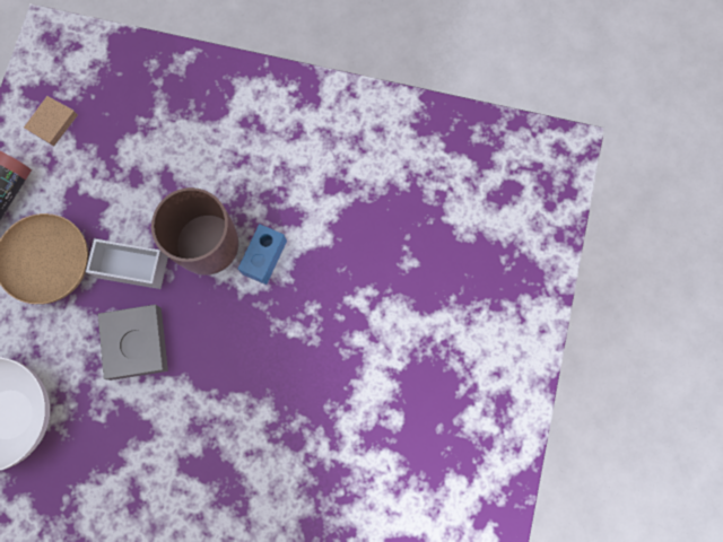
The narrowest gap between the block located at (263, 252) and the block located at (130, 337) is 10.5 cm.
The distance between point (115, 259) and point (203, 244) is 10.9 cm.
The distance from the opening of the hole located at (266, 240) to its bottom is 3.0 cm.
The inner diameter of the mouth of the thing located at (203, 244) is 7.9 cm.
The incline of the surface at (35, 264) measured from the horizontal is 0 degrees.
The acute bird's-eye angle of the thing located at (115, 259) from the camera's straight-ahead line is 78 degrees.
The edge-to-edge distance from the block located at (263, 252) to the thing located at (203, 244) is 1.5 cm.
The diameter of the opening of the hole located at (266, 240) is 1.6 cm.
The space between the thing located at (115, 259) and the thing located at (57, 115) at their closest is 14.9 cm.
